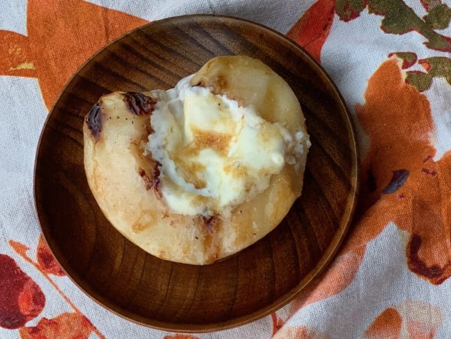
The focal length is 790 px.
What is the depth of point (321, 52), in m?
0.33
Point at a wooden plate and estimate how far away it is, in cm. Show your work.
Position in the image: (237, 273)
Edge pixels: (64, 268), (338, 92)
Size in pixels = √((338 − 64)² + (268 − 92)²) = 326 px
Real size ≈ 13.1 cm
Depth = focal length × real size / size in pixels = 790 × 13.1 / 326 = 31.7 cm
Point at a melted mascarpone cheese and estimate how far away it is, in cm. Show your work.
Position in the image: (215, 150)
Edge pixels: (150, 134), (294, 163)
Size in pixels = √((294 − 150)² + (163 − 134)²) = 147 px
Real size ≈ 5.3 cm
Depth = focal length × real size / size in pixels = 790 × 5.3 / 147 = 28.5 cm
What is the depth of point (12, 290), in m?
0.33
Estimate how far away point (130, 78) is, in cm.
32.2
